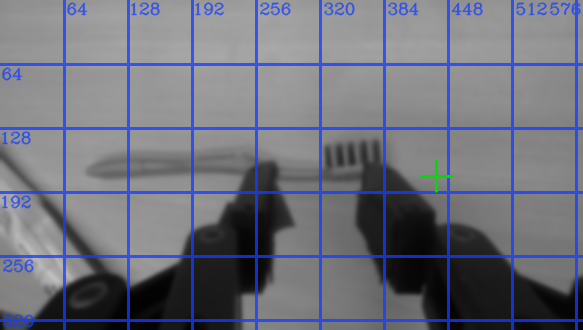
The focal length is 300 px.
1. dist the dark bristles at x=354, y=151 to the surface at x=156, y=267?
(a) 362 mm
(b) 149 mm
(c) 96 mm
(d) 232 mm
(b)
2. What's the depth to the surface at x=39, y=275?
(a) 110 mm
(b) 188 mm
(b)
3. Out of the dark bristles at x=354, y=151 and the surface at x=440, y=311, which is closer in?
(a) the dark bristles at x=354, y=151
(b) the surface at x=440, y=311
(b)
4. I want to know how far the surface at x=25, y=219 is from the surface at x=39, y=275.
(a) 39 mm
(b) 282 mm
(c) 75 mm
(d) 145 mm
(a)
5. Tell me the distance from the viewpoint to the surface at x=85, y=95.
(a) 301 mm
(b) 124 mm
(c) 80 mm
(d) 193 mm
(d)
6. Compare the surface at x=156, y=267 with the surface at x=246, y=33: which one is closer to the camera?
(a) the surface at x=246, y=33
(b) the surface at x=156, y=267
(a)
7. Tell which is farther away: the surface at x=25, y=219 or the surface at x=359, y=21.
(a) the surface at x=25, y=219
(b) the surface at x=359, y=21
(a)
